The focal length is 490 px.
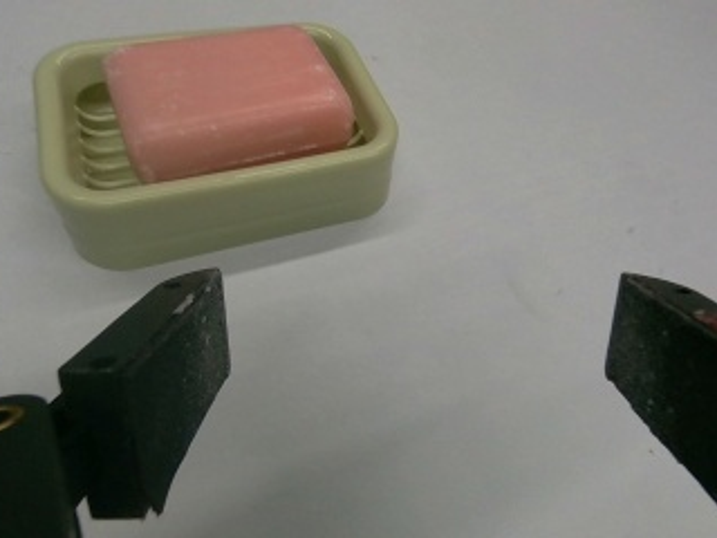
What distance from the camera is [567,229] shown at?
21.2 cm

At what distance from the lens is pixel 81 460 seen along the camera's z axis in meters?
0.066

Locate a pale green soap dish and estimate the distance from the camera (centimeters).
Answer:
(231, 207), 16.8 centimeters

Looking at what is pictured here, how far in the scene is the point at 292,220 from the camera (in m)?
0.184

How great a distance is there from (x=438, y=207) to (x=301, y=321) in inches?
3.12

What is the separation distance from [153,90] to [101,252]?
56 mm

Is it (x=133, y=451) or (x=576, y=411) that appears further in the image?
(x=576, y=411)

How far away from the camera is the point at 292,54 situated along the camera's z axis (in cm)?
17.7

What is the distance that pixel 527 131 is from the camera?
0.244 metres

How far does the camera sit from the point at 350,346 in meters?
0.169

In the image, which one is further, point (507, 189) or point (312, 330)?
point (507, 189)

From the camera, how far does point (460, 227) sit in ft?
0.669

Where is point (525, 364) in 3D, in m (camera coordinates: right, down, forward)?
(0.060, 0.034, 0.174)

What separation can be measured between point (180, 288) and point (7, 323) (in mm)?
106

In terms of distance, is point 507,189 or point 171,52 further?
point 507,189

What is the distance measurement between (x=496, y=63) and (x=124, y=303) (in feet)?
0.748

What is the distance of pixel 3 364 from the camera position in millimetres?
151

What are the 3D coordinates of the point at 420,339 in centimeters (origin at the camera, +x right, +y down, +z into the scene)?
(2.2, 2.5, 17.4)
